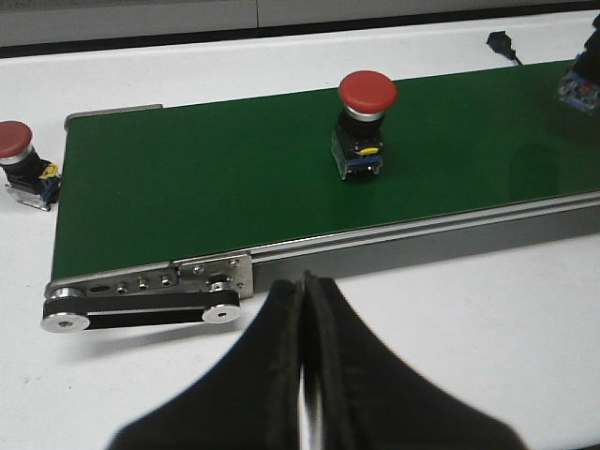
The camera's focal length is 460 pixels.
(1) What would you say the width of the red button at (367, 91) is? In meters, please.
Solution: About 0.04 meters, judging by the image.
